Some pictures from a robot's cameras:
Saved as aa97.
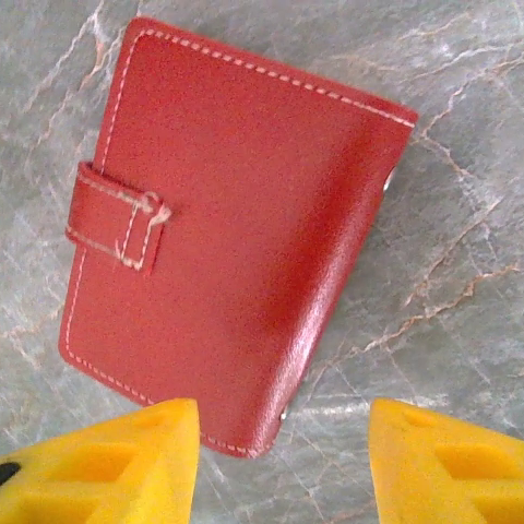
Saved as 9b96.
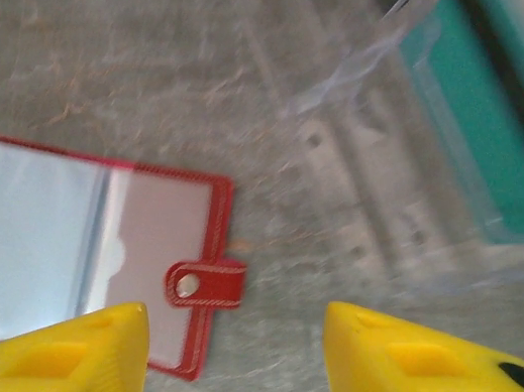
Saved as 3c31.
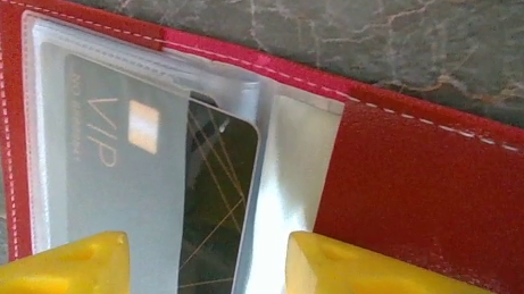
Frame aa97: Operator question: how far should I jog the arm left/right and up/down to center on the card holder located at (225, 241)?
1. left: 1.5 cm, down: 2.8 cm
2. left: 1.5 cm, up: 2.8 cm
2
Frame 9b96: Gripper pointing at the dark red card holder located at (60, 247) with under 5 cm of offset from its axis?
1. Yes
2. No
2
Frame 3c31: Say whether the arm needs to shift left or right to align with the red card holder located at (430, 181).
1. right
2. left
1
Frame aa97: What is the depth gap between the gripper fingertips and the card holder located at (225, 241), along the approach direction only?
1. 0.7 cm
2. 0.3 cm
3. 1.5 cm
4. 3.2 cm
4
